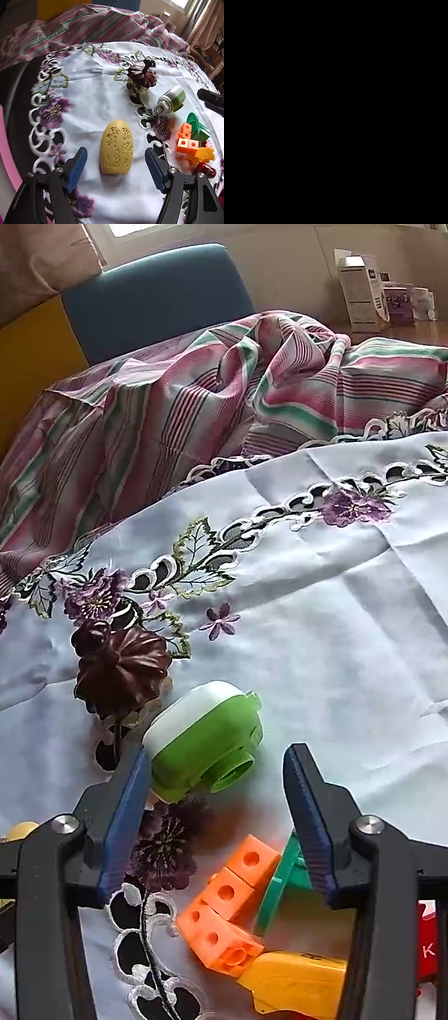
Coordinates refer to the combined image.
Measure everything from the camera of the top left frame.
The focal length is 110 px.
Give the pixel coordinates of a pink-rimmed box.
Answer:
[1,138]

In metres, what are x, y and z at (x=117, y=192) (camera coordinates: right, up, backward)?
(0.007, -0.104, -0.108)

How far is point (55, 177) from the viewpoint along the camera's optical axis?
0.201 feet

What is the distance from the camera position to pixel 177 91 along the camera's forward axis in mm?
167

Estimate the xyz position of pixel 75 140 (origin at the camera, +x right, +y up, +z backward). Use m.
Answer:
(-0.051, -0.038, -0.136)

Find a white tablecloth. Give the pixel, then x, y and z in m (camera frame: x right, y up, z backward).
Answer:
[90, 96], at (-0.036, 0.027, -0.179)

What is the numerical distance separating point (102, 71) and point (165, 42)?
385 millimetres

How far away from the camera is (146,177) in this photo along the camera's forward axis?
126 millimetres

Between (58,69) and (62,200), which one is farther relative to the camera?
(58,69)

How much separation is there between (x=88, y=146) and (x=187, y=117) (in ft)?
0.706

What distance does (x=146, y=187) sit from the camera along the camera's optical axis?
0.385ft

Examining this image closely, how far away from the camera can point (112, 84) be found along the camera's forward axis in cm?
20.4

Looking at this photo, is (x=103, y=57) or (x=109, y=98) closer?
(x=109, y=98)

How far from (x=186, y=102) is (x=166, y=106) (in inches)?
5.05

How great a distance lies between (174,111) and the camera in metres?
0.183

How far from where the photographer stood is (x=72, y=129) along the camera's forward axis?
0.143 metres

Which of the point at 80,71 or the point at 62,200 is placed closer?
the point at 62,200

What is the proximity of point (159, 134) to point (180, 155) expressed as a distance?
61mm

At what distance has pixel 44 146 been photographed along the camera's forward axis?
4.76 inches
